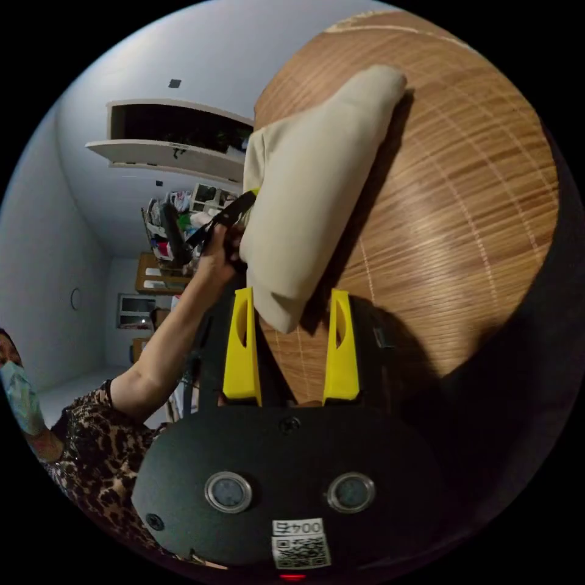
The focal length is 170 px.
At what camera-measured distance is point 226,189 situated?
98.41 inches

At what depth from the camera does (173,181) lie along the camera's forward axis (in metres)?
2.030

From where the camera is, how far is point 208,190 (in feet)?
7.620

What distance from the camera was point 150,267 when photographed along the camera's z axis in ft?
12.483

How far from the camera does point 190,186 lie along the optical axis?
7.291ft

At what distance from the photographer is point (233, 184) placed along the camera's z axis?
2.437 metres

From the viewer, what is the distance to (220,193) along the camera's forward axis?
7.920ft
